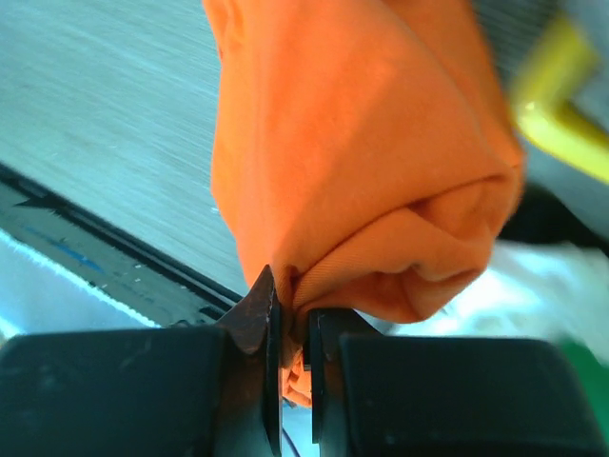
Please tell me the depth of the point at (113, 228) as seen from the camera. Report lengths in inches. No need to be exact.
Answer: 17 in
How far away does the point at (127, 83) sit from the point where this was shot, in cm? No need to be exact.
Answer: 29 cm
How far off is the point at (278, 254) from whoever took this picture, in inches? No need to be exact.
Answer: 4 in
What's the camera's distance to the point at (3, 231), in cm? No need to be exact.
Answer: 53 cm
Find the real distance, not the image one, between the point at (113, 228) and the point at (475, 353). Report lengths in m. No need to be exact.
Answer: 0.46 m
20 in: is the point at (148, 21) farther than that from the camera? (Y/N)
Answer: N
